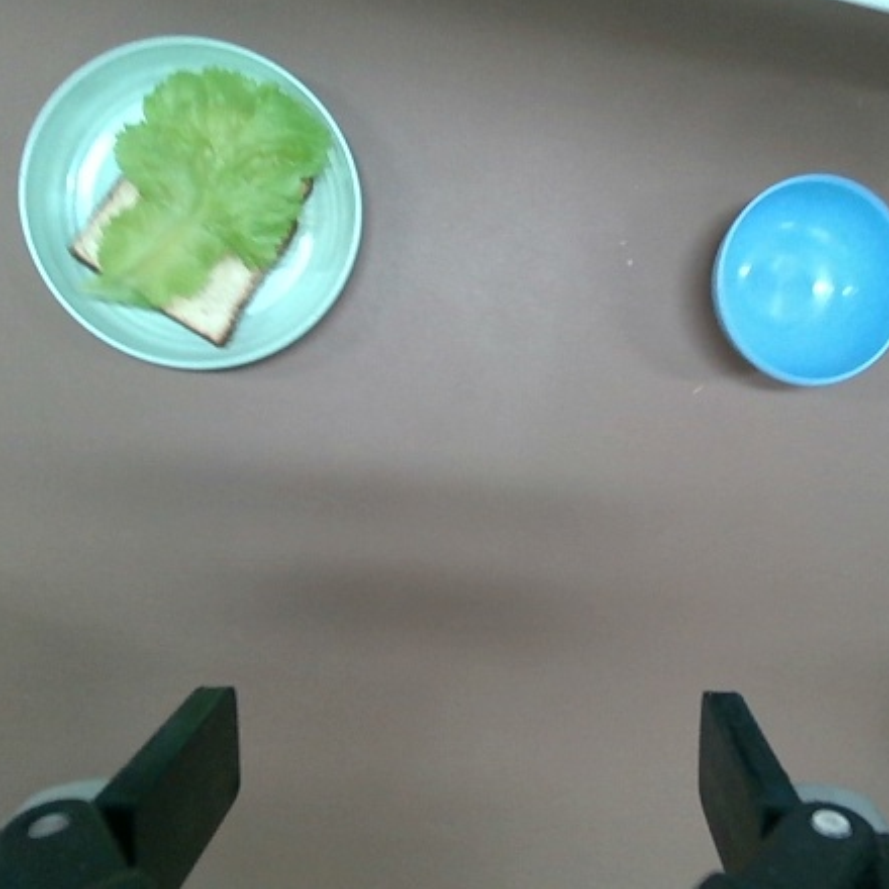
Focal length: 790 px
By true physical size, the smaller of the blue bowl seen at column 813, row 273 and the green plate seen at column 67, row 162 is the blue bowl.
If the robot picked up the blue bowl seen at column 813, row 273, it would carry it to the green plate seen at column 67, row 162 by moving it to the left in the frame.
